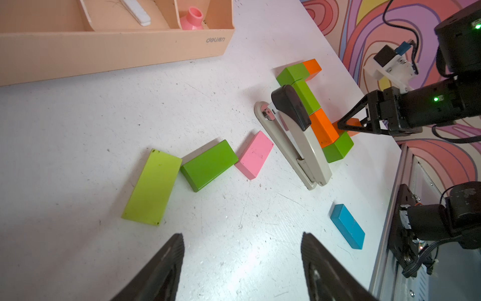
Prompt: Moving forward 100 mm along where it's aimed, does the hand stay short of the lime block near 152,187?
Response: Nope

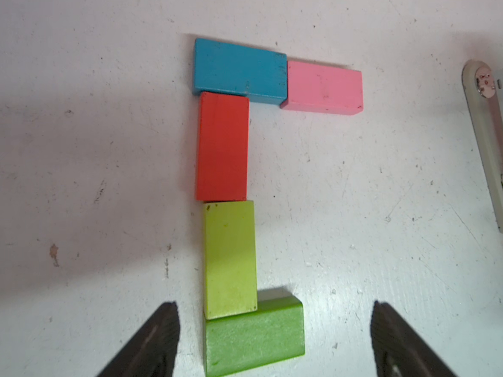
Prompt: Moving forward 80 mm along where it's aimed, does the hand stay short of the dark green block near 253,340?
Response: Nope

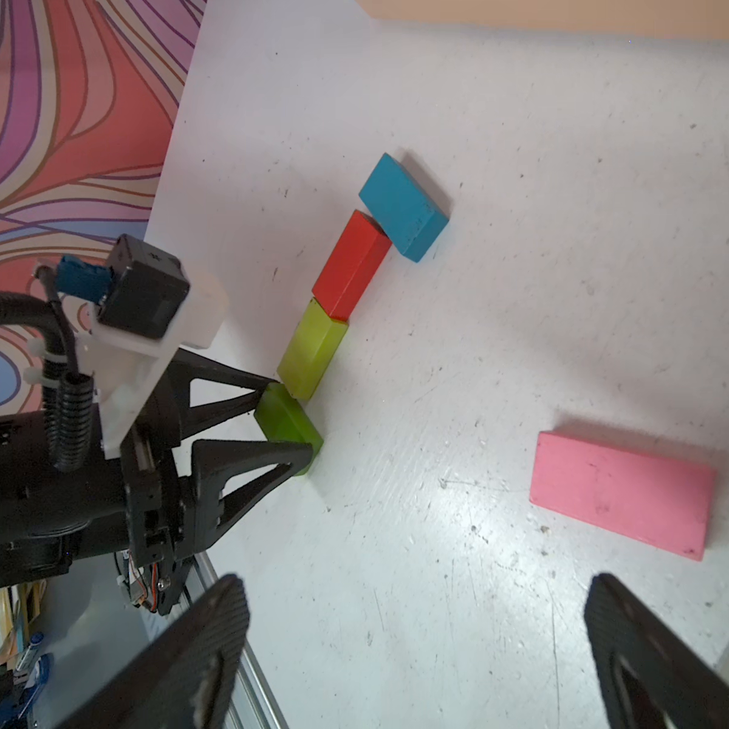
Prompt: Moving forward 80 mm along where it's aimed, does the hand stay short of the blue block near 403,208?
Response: Yep

